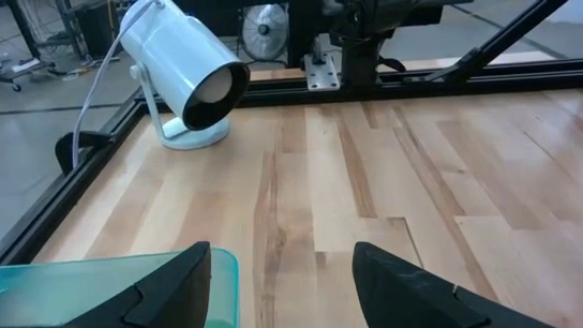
Question: Could you estimate how far the teal bin at x=35, y=295 is from the fingertips of the gripper?
Answer: About 28.5 cm

